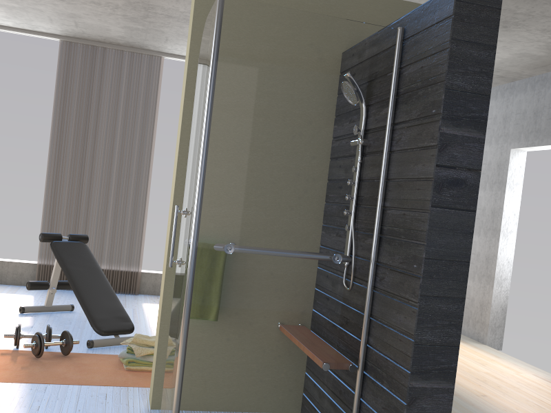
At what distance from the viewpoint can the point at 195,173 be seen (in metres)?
2.67

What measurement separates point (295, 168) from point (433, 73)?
2.26 feet

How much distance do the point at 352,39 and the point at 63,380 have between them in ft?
8.62

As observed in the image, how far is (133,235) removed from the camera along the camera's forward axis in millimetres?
6935

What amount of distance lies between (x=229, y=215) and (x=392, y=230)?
0.71 m

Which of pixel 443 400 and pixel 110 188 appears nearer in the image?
pixel 443 400

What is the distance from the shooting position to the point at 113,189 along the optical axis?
6.88 m

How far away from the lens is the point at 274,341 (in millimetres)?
2669

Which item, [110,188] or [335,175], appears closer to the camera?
[335,175]

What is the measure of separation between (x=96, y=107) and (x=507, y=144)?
4.45 metres

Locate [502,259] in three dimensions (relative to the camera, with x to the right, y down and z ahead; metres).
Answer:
(2.36, 0.56, 6.35)

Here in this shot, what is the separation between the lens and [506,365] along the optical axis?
5519mm

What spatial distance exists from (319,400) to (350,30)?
1655 mm

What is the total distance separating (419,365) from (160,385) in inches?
64.1

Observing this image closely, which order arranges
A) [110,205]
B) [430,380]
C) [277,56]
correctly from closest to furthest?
[430,380] < [277,56] < [110,205]

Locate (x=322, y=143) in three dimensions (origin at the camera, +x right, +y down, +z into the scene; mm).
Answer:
(207, -277, 2693)

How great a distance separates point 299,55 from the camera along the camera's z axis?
2653 millimetres

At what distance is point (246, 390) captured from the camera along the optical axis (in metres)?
2.65

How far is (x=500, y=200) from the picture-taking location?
6.40 metres

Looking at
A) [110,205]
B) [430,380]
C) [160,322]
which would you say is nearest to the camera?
[430,380]

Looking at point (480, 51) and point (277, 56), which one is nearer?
point (480, 51)

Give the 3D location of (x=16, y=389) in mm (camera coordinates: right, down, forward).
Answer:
(-1483, 1049, 3471)

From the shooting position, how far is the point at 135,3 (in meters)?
5.19
